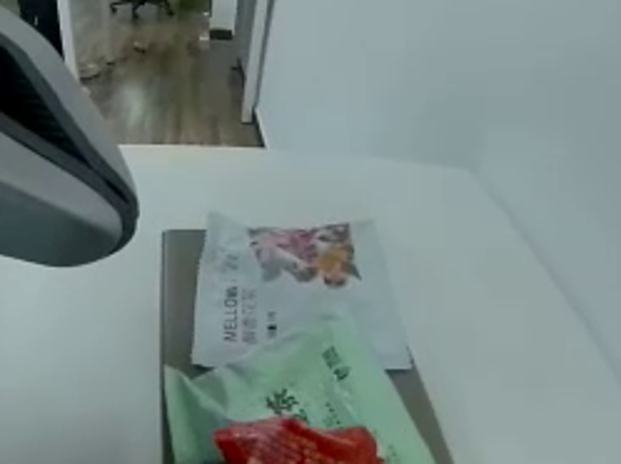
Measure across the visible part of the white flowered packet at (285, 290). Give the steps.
Actual span ≈ 9.6 cm
Endpoints: (198, 290), (392, 290)
Span in pixels = 392 − 198 = 194 px
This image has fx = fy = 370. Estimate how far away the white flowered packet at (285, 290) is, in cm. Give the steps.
Distance = focal length × actual span / span in pixels = 370 × 9.6 / 194 = 18.3 cm
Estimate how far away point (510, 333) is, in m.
0.289
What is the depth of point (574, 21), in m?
0.286
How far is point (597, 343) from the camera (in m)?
0.299
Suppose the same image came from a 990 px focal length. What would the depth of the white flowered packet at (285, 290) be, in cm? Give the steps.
Distance = focal length × actual span / span in pixels = 990 × 9.6 / 194 = 49.0 cm
